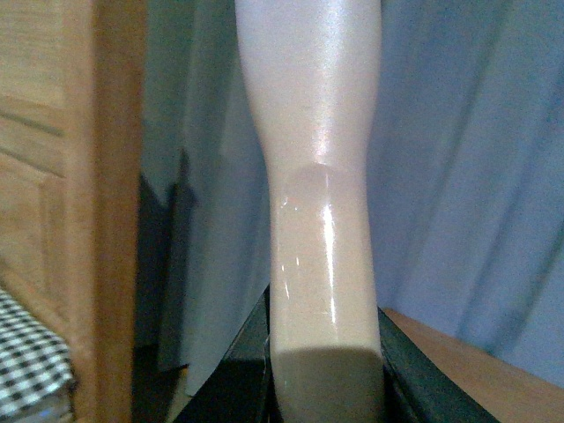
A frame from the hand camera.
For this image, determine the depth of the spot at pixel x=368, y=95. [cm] 9 cm
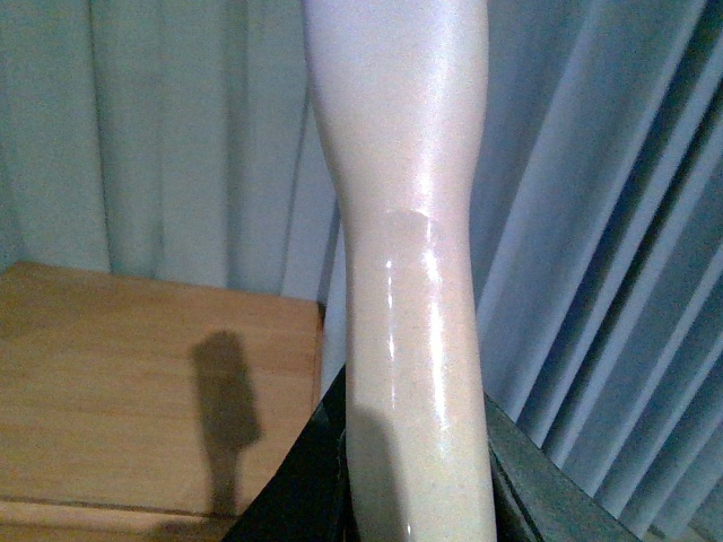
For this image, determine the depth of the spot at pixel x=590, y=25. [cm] 54 cm
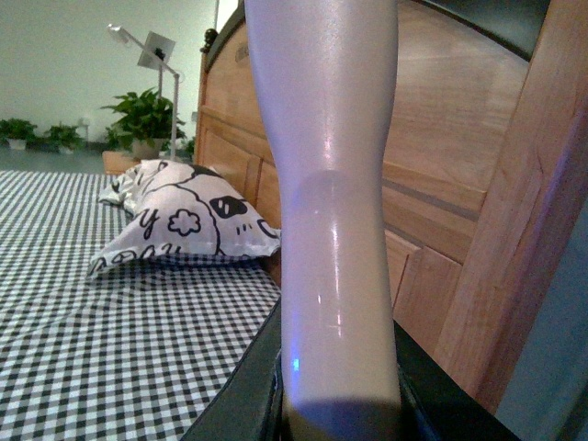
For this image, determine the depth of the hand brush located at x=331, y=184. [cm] 8 cm
